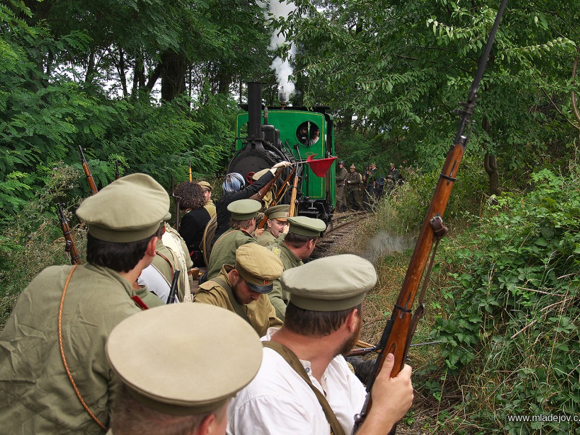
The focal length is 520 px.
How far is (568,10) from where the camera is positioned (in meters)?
6.21

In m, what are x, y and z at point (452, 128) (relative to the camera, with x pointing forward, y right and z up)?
(6.37, 2.00, 1.10)

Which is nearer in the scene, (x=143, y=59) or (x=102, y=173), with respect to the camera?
(x=102, y=173)

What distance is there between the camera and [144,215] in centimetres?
190

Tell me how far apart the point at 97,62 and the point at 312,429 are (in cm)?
1284

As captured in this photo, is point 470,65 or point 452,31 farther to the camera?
point 470,65

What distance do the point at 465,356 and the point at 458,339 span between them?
0.15 m

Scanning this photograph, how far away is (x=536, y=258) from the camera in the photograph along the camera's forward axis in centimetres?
417

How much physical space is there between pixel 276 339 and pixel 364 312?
4.39 m

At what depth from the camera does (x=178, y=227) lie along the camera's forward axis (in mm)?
6251

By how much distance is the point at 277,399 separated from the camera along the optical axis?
1.64 m

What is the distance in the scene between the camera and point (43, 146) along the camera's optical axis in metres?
6.16

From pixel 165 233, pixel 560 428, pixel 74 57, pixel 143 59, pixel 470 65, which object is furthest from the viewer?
pixel 143 59

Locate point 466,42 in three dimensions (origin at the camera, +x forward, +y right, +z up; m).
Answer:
(5.64, 1.93, 1.92)

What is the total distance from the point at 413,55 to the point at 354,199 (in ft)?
46.7

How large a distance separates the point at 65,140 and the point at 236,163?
9.56 feet

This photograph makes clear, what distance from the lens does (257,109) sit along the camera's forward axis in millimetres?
9183

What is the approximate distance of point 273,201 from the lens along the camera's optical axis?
7670mm

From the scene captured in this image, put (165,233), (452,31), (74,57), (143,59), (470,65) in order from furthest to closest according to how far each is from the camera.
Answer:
(143,59) → (74,57) → (470,65) → (452,31) → (165,233)

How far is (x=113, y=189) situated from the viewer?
6.45 feet

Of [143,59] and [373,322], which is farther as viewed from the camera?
[143,59]

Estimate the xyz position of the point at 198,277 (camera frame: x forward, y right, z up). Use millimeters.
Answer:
(6019, -1069, -701)

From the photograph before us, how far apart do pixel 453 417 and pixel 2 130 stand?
5.41 meters
